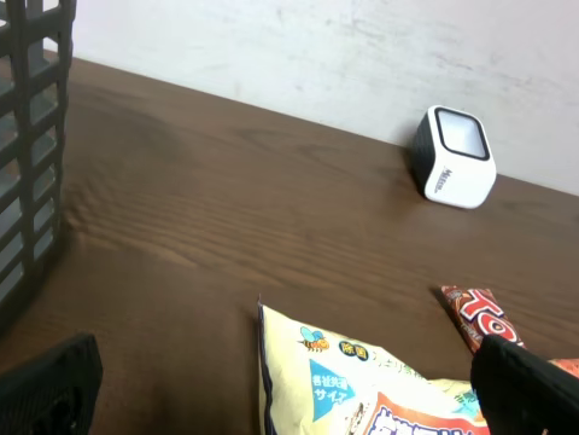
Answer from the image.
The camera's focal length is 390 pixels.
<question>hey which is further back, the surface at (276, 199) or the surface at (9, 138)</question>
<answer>The surface at (276, 199).</answer>
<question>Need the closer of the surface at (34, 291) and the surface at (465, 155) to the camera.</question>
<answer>The surface at (34, 291).</answer>
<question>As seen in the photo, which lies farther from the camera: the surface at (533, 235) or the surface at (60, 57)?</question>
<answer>The surface at (533, 235).</answer>
